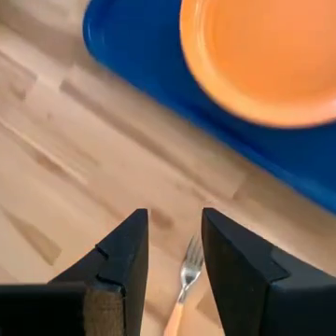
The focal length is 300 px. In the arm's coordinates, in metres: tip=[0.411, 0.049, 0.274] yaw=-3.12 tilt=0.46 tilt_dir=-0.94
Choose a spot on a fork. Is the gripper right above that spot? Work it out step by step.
Fork: at (187, 285)
Going straight down, the gripper lands at: (220, 187)
Gap right in the picture ≈ -0.043 m
Gap up in the picture ≈ -0.126 m
Picture right, in the arm's axes = (cos(yaw), sin(yaw)) = (cos(-3.12), sin(-3.12)) = (-1.000, -0.022)
Picture up, in the arm's axes = (-sin(yaw), cos(yaw)) = (0.022, -1.000)
Move = gap right × picture right + gap up × picture up = -0.043 × (-1.000, -0.022) + (-0.126) × (0.022, -1.000) = (0.040, 0.127) m
New position = tip + move = (0.411, 0.049) + (0.040, 0.127) = (0.451, 0.176) m
Distance to move = √(0.040² + 0.127²) = 0.133 m
Lined up (within 0.02 m)? 0.133 ≥ 0.02, so no
